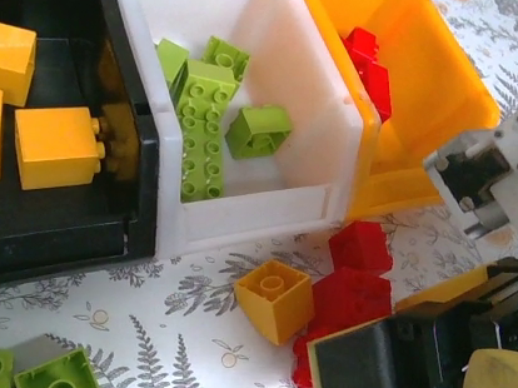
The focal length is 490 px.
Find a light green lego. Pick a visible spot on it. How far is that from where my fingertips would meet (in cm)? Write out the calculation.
Where the fingertips would meet: pixel (222, 375), depth ~ 9.4 cm
Light green lego: pixel (257, 133), depth ~ 30.3 cm
Ahead = object depth - fingertip depth = 30.3 - 9.4 = 20.9 cm
Right of the fingertips ~ 2.5 cm
Down from the fingertips ~ -7.4 cm
Distance = sqrt(ahead**2 + right**2 + down**2) = sqrt(20.9**2 + 2.5**2 + (-7.4)**2) = 22.3 cm
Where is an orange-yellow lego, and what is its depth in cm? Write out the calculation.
Location: (60, 152)
Opposite edges: (17, 150), (102, 143)
Size in the image = sqrt((102 - 17)**2 + (150 - 143)**2) = 85 px
True size ~ 4.4 cm
Depth = focal length * true size / size in the image = 490 * 4.4 / 85 = 25.4 cm
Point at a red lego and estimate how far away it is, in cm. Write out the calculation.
Location: (357, 247)
Opposite edges: (329, 248), (387, 248)
Size in the image = 387 - 329 = 58 px
True size ~ 3.7 cm
Depth = focal length * true size / size in the image = 490 * 3.7 / 58 = 31.3 cm
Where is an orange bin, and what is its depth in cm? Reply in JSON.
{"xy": [441, 97], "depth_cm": 35.4}
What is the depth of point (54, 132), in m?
0.25
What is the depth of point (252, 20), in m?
0.34
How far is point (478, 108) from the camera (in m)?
0.33
